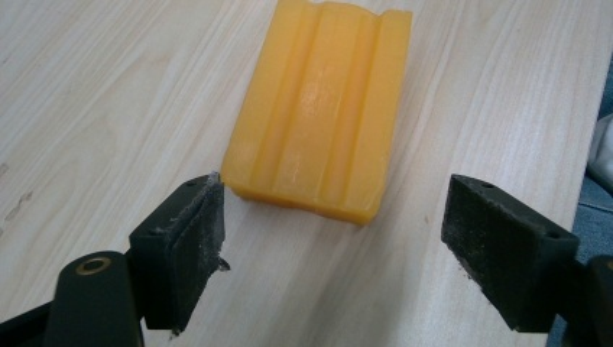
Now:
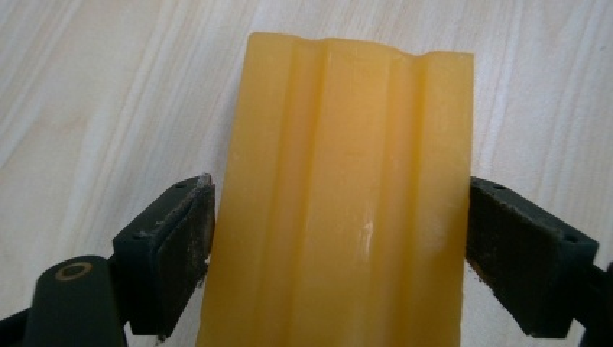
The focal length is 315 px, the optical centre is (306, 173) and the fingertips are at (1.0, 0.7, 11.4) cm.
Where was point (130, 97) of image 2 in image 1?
[199, 47]
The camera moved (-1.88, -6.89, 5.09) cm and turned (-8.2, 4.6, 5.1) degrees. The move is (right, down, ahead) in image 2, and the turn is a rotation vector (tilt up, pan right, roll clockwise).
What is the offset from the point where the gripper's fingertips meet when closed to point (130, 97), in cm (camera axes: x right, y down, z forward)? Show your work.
In image 1: (199, 47)
Lens distortion: small
With the camera's turn undone = (199, 47) rotated by (8.2, -4.6, -5.1) degrees = (147, -2)
Disparity in y = -2 − 97 = -99 px
Pixels from centre = -2 − 173 = -175 px
Depth = (focal length × move down − pixels from centre × move ahead) / disparity = (315 × (-6.89) − (-175) × 5.09) / (-99) = (-2170.35 − (-890.75)) / (-99) = -1279.6 / (-99) = 12.9 cm
Right of the camera = (x − centre x) × depth / focal length = (130 − 306) × 12.9 / 315 = -7.2 cm
Down from the camera = (y − centre y) × depth / focal length = (97 − 173) × 12.9 / 315 = -3.1 cm
From the fingertips = (right, down, depth) − fingertips = (-7.2, -3.1, 12.9) − (1.0, 0.7, 11.4) = (-8.2, -3.8, 1.5) cm
Between the fingers? no
